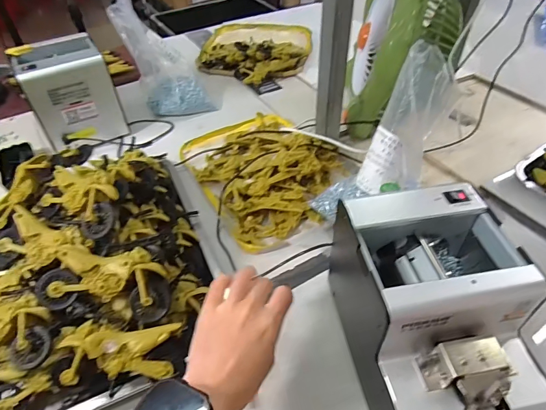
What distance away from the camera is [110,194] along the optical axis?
380 millimetres

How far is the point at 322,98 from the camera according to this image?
22.43 inches

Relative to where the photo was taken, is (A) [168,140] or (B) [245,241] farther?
(A) [168,140]

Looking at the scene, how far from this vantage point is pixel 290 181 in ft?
1.756

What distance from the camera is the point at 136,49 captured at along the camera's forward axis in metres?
0.663

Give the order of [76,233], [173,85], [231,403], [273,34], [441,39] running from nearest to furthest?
[231,403], [76,233], [441,39], [173,85], [273,34]

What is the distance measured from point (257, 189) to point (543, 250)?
1.251 feet

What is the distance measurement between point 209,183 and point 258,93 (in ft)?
0.960

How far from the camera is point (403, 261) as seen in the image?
330 millimetres

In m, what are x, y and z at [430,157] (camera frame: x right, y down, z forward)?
(0.255, -0.076, 0.614)

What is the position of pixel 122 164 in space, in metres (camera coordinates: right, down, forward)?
(-0.175, -0.047, 0.440)

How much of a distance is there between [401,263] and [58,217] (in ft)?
1.122

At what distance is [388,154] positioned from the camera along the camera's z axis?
16.48 inches

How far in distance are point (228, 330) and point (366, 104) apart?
43.7 cm

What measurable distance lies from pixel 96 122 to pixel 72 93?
0.204ft

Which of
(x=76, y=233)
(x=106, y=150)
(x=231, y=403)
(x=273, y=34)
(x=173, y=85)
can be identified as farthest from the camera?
(x=273, y=34)

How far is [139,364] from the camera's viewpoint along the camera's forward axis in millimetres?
351

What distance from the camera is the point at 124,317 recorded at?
1.212ft

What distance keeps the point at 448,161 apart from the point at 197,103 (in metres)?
0.449

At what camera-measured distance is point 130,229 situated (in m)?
0.404

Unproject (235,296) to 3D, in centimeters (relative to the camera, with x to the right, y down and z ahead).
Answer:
(-3.3, 7.9, 32.7)

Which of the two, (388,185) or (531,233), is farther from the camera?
(531,233)

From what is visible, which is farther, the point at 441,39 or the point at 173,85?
the point at 173,85
